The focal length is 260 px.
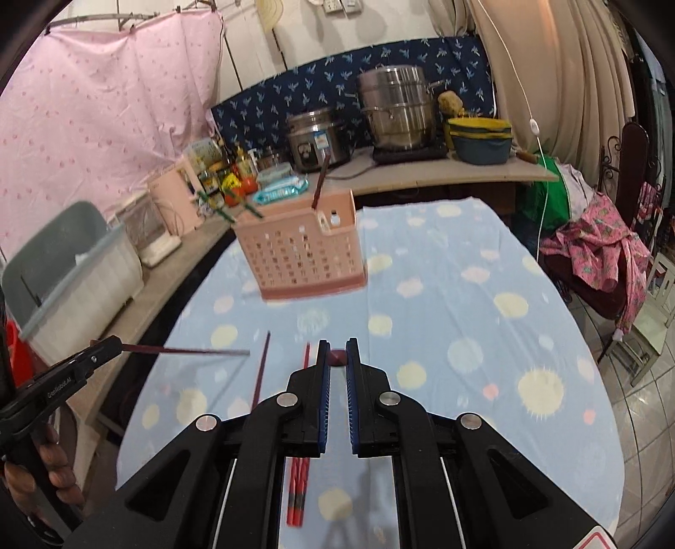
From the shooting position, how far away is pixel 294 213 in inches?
13.77

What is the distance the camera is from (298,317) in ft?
1.316

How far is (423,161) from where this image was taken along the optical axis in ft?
2.767

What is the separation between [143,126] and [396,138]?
1.039 m

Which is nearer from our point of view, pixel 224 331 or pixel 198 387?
pixel 198 387

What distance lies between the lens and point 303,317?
15.68 inches

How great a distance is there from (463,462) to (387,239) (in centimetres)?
49.2

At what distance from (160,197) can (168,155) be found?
16.25 inches

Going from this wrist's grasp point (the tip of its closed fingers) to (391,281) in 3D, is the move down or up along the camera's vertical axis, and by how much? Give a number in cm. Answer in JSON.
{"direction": "up", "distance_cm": 4.1}

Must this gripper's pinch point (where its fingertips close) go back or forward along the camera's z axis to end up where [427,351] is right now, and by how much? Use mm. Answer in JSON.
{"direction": "forward", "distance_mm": 171}

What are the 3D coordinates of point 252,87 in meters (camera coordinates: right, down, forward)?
(-0.448, -1.015, 1.010)

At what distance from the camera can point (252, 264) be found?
0.415 meters

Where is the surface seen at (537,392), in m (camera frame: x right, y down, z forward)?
(0.222, 0.121, 0.212)

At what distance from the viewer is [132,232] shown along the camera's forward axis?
27.61 inches

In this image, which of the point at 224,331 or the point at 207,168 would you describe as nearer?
the point at 224,331

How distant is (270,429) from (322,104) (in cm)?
135.7

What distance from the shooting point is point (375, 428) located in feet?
0.214

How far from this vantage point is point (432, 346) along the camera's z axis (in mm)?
303

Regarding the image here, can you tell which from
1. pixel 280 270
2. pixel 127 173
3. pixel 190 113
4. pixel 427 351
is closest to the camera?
pixel 427 351

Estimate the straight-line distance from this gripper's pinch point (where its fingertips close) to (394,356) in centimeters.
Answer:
19.8

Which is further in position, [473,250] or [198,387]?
[473,250]

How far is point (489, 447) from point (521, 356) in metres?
0.277

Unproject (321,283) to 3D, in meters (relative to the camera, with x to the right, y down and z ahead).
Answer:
(-0.028, -0.002, 0.422)

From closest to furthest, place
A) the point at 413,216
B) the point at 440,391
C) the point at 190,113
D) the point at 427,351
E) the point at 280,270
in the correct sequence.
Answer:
the point at 440,391 → the point at 427,351 → the point at 280,270 → the point at 413,216 → the point at 190,113

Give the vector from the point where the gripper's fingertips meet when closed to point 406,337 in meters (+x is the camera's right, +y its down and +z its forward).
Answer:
(0.086, 0.032, 0.196)

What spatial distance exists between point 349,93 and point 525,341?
4.072ft

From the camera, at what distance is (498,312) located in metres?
0.311
